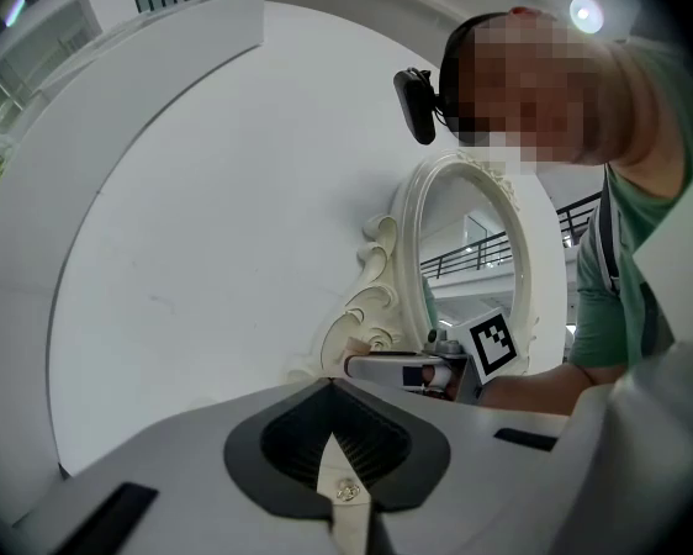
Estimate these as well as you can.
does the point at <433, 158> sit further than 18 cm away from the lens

Yes

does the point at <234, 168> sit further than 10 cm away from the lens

Yes

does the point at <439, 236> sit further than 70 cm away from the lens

No

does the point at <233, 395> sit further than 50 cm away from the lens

No

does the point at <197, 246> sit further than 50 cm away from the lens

No

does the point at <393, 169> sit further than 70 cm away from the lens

No

